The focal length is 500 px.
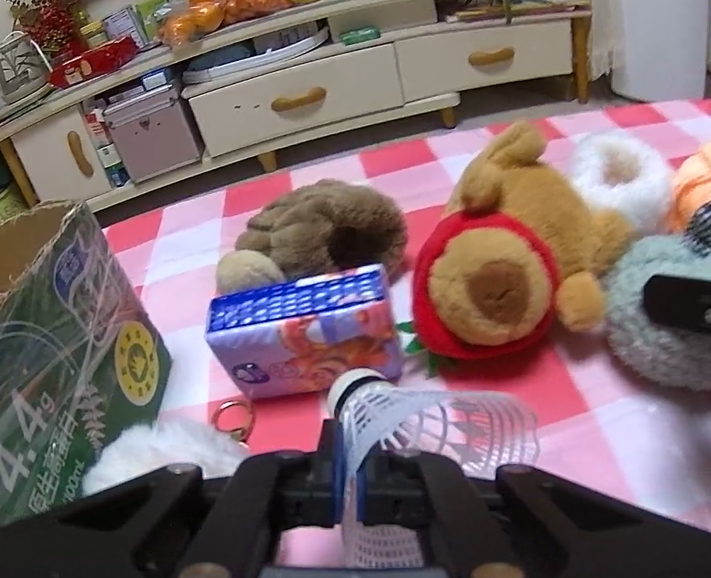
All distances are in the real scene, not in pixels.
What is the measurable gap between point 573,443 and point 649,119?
30.4cm

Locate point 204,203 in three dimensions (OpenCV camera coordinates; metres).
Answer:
(-0.114, -0.065, 0.361)

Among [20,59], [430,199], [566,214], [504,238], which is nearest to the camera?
[504,238]

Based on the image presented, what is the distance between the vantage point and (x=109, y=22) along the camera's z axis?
105.9cm

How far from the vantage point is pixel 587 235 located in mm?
187

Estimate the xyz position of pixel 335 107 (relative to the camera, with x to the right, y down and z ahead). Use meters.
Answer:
(-0.051, -0.458, 1.196)

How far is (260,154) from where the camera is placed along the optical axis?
1.25 metres

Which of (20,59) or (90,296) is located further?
(20,59)

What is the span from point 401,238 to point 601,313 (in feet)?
0.34

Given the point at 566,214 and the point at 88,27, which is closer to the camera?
the point at 566,214

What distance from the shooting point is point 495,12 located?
1119 millimetres

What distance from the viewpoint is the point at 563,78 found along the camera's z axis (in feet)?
4.26

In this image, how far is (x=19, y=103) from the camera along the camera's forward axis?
1040 millimetres

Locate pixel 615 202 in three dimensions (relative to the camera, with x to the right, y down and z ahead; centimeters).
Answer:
(11.3, -3.9, 19.5)

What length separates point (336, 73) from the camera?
114.3cm

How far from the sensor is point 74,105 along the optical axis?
1.05m

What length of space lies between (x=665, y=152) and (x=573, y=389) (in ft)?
0.75

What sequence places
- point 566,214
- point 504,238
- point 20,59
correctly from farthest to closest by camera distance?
point 20,59 → point 566,214 → point 504,238

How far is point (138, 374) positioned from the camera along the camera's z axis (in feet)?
0.66

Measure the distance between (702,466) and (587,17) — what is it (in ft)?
4.55

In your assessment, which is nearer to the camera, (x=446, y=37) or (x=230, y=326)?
(x=230, y=326)

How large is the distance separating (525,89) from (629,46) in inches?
14.15

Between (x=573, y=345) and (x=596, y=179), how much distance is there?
0.08 m
